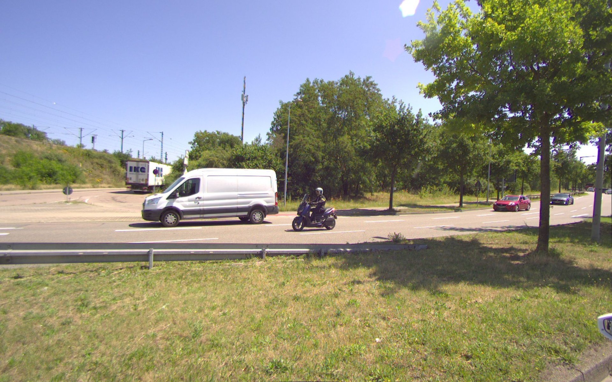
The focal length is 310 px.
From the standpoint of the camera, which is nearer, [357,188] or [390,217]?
[390,217]

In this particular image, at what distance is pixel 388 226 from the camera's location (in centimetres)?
1376

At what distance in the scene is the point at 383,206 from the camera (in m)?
27.6

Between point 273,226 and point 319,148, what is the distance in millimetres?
20997

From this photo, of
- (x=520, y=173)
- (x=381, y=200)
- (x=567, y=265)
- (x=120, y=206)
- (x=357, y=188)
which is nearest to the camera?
(x=567, y=265)

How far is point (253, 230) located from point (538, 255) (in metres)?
8.39

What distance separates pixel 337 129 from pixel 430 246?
28.6 m

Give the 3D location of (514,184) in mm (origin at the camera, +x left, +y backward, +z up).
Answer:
(-39097, -59470, 1653)

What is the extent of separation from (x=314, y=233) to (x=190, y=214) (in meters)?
5.71

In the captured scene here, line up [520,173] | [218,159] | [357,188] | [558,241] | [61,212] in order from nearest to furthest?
[558,241] → [61,212] → [218,159] → [357,188] → [520,173]

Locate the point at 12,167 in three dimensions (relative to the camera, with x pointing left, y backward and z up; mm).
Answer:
(32579, -34520, 2753)

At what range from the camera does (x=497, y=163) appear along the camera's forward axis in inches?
1459

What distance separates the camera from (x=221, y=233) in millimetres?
10676

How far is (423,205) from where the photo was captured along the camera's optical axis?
93.6 feet

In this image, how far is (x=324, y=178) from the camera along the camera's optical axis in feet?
105

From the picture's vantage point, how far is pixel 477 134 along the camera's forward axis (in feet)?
32.1

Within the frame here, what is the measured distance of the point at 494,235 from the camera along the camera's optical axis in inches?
399

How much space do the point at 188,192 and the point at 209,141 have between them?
4043 centimetres

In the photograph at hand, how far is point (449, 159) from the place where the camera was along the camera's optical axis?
30765 millimetres

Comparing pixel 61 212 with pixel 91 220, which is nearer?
pixel 91 220

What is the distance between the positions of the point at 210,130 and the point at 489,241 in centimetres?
4497

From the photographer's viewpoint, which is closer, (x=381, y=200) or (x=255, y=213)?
(x=255, y=213)

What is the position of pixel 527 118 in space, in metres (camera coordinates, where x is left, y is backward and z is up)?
(-5.29, -7.57, 1.74)
